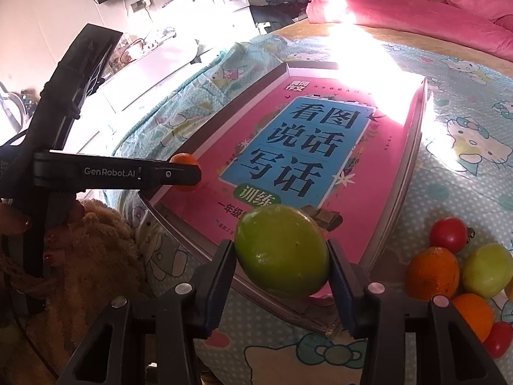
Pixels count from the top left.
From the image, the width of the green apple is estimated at 4.2 cm.
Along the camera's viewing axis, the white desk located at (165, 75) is 99.7 cm out.
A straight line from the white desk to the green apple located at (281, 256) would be 126.1 cm long.
